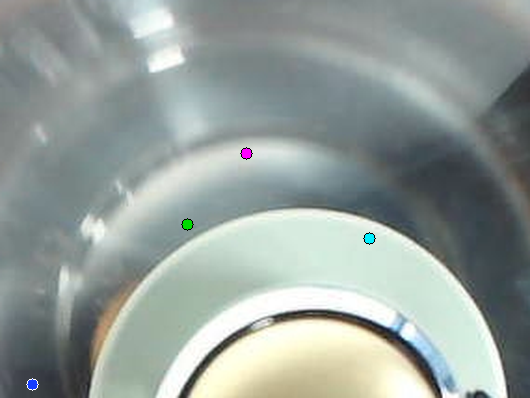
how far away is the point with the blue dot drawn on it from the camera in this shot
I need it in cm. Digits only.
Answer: 27.4
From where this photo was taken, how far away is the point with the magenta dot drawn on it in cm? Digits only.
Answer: 29.1
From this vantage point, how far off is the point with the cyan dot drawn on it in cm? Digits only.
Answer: 14.5
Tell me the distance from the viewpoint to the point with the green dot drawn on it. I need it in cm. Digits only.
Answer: 28.7
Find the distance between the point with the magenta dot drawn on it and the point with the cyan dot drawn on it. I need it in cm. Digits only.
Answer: 14.9
